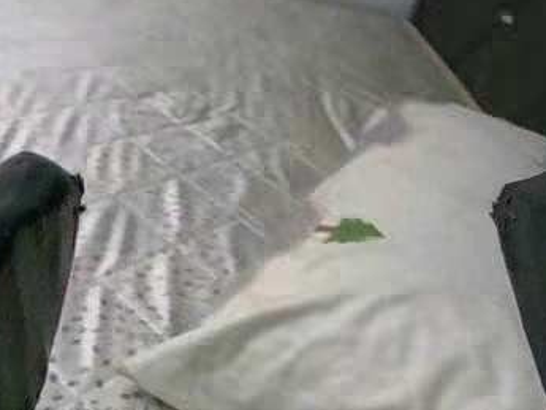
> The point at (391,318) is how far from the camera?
approx. 0.458 m
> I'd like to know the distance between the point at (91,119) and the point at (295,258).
approx. 0.418 m
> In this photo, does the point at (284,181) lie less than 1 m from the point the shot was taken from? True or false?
true
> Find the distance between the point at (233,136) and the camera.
approx. 0.872 m
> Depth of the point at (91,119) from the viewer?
approx. 0.812 m
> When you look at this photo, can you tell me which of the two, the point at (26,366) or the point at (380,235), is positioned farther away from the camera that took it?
the point at (380,235)
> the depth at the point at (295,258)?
approx. 0.513 m
